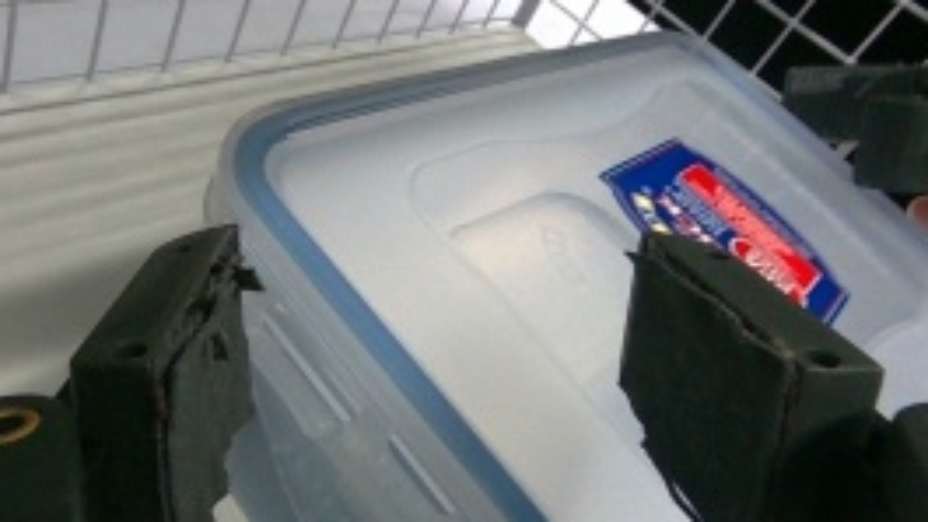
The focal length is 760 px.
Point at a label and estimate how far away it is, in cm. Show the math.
Location: (733, 225)
Opposite edges: (621, 165), (827, 270)
Size in pixels = √((827 - 621)² + (270 - 165)²) = 231 px
Physical size ≈ 6.5 cm
Distance from the camera = focal length · physical size / size in pixels = 760 · 6.5 / 231 = 21.4 cm
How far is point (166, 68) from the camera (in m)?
0.241
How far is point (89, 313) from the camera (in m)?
0.168
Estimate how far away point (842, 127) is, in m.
0.233
